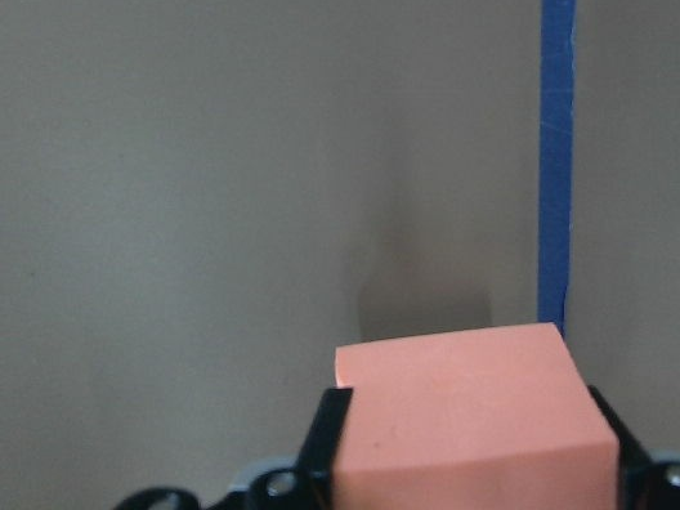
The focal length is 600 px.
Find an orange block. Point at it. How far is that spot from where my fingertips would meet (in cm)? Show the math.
Where the fingertips would meet: at (459, 418), depth ≈ 16.0 cm
Orange block: at (473, 419), depth ≈ 13.6 cm
Forward = object depth − fingertip depth = 13.6 − 16.0 = -2.4 cm
Right of the fingertips ≈ 0.1 cm
Down from the fingertips ≈ -0.9 cm
Straight-line distance = √(forward² + right² + down²) = √((-2.4)² + 0.1² + (-0.9)²) = 2.6 cm
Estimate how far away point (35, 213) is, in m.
0.17
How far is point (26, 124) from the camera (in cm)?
17.0
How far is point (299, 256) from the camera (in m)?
0.18
